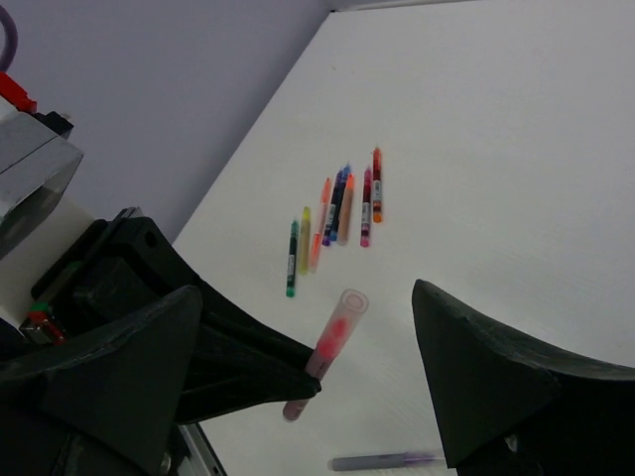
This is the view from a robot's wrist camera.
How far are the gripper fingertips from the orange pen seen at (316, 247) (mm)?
371mm
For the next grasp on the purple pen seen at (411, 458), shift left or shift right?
Right
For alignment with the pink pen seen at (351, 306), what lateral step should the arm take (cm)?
Right by 2.0cm
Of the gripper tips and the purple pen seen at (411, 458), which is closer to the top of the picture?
The gripper tips
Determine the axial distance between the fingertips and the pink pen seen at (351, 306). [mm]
8mm
